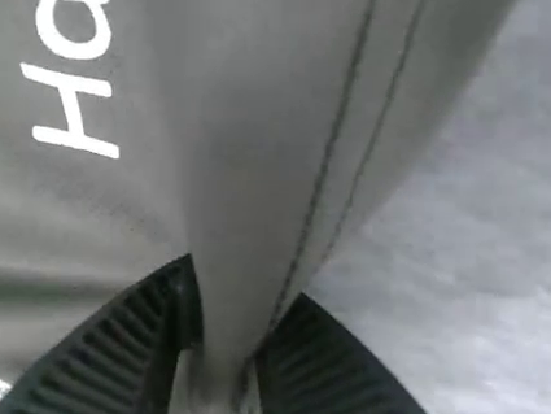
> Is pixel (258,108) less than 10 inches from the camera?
yep
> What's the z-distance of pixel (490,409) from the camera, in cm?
I'd say 17.6 centimeters.
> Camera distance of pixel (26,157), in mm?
132 millimeters from the camera.
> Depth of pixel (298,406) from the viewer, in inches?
The camera is 3.6 inches from pixel (298,406).
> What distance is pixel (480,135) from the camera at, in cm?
I'd say 12.5 centimeters.
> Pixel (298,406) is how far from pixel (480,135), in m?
About 0.070 meters apart.
